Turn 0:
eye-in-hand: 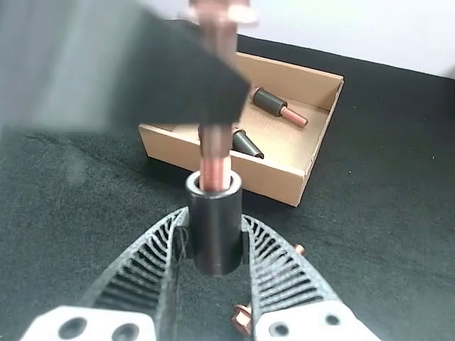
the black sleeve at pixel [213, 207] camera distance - 4.2 inches
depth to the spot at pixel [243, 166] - 10.6 inches
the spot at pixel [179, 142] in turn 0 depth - 11.1 inches
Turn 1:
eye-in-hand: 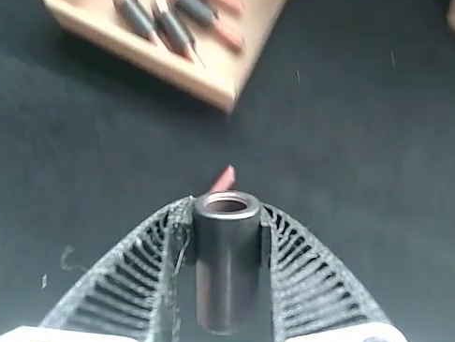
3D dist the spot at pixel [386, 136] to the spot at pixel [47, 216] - 11.0 inches
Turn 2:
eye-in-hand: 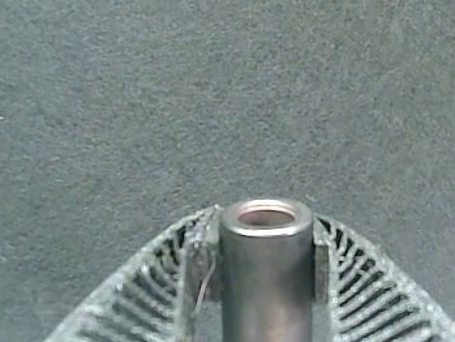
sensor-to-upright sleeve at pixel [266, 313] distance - 4.8 inches
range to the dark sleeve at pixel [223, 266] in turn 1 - 4.8 inches
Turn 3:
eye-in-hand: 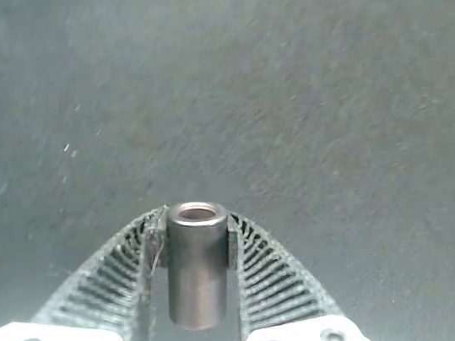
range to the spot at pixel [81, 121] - 6.9 inches
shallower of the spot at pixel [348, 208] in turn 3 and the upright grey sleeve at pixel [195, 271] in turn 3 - the upright grey sleeve at pixel [195, 271] in turn 3
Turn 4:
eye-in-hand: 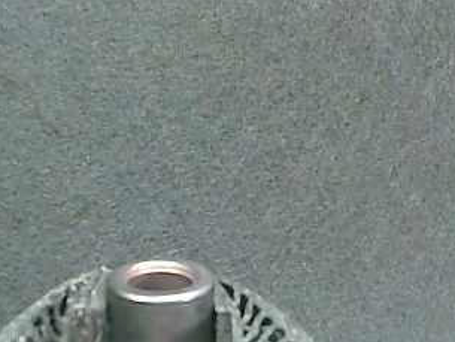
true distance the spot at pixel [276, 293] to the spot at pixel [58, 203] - 2.7 inches
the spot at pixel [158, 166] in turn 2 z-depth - 7.6 inches
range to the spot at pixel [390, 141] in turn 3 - 10.1 inches
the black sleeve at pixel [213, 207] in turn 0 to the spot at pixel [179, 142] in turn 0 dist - 7.2 inches
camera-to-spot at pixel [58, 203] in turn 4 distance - 7.0 inches
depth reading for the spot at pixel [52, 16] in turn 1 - 14.0 inches
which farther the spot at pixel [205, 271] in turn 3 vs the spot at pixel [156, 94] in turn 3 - the spot at pixel [156, 94] in turn 3
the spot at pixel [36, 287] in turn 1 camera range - 12.6 inches
